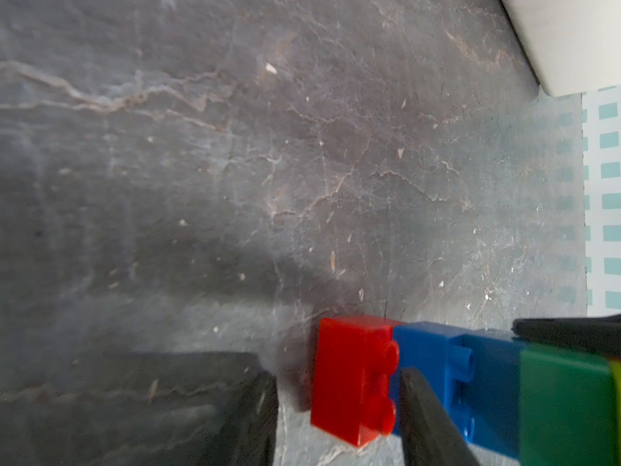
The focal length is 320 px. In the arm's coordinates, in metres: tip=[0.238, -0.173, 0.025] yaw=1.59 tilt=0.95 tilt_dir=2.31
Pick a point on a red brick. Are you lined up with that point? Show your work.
Red brick: at (353, 377)
Spot straight below the gripper: (298, 374)
Offset right in the image ≈ 0.007 m
Offset up in the image ≈ 0.002 m
Image right, in the arm's axes = (cos(yaw), sin(yaw)) = (cos(1.59), sin(1.59)) = (-0.019, 1.000)
Image up, in the arm's axes = (-sin(yaw), cos(yaw)) = (-1.000, -0.019)
Move = offset right × image right + offset up × image up = 0.007 × (-0.019, 1.000) + 0.002 × (-1.000, -0.019) = (-0.002, 0.007) m
New position = tip + move = (0.238, -0.173) + (-0.002, 0.007) = (0.236, -0.166) m
Distance to move = √((-0.002)² + 0.007²) = 0.007 m
Lined up (within 0.02 m)? 0.007 < 0.02, so yes
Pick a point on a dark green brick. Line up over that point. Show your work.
Dark green brick: at (566, 421)
Spot straight below the gripper: (298, 374)
Offset right in the image ≈ 0.030 m
Offset up in the image ≈ -0.002 m
Image right, in the arm's axes = (cos(yaw), sin(yaw)) = (cos(1.59), sin(1.59)) = (-0.019, 1.000)
Image up, in the arm's axes = (-sin(yaw), cos(yaw)) = (-1.000, -0.019)
Move = offset right × image right + offset up × image up = 0.030 × (-0.019, 1.000) + (-0.002) × (-1.000, -0.019) = (0.001, 0.030) m
New position = tip + move = (0.238, -0.173) + (0.001, 0.030) = (0.239, -0.143) m
Distance to move = √(0.001² + 0.030²) = 0.030 m
Already lined up (within 0.02 m)? 0.030 ≥ 0.02, so no
